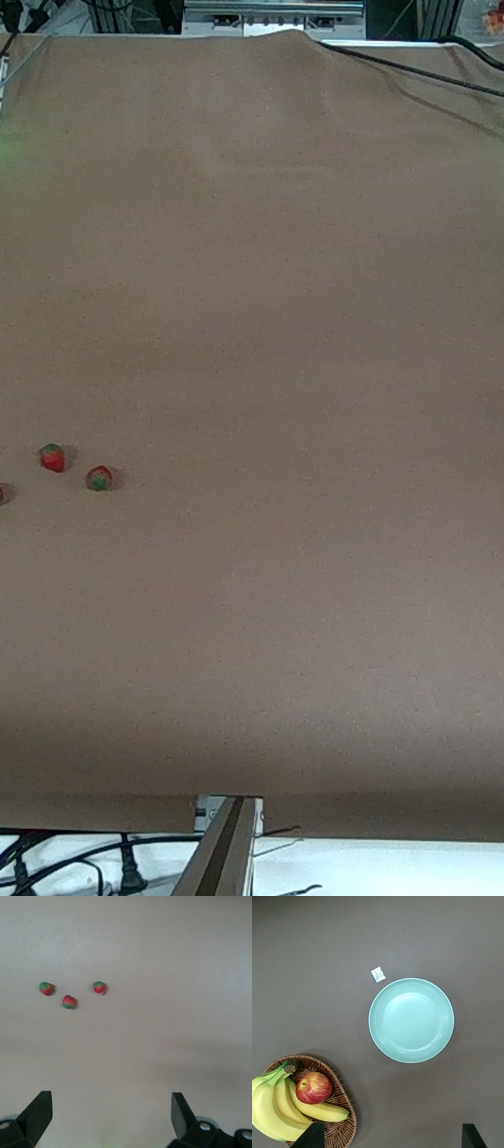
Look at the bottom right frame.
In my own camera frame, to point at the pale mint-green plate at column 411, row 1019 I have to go up.
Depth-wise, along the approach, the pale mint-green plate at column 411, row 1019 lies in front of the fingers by forty centimetres.
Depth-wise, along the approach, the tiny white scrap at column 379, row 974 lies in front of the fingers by forty centimetres.
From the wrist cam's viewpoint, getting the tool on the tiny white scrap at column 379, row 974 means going up.
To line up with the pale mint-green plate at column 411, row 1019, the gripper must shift right.
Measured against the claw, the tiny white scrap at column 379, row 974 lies left.
